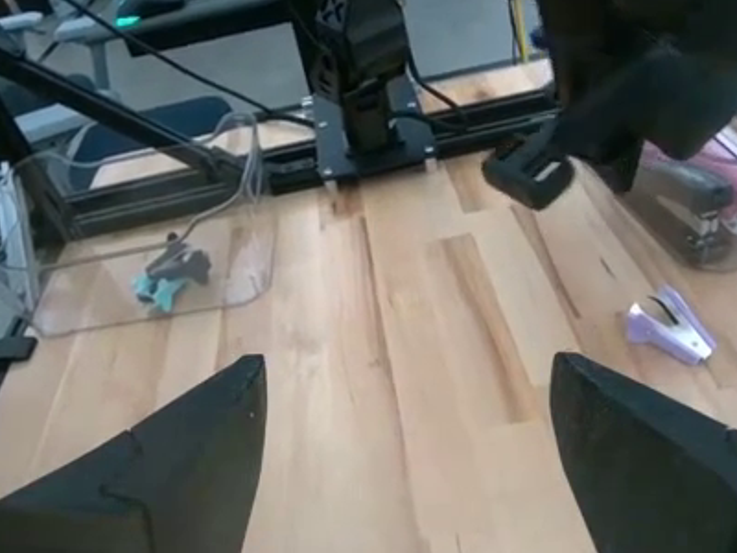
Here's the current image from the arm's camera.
I want to know how far the point at (139, 43) is from the camera.
a) 0.114 meters b) 0.238 meters c) 0.495 meters d) 1.033 meters
d
I want to know how far the point at (432, 139) is from the camera.
a) 0.640 meters b) 0.291 meters
a
I want to know how far the point at (164, 170) is from the camera.
a) 0.713 meters b) 0.445 meters
a
I want to know how far the point at (422, 126) is from the camera.
a) 1.303 meters b) 0.331 meters c) 0.656 meters
c
I want to know how far the point at (234, 32) is from the camera.
a) 2.600 meters b) 1.074 meters c) 1.671 meters
b
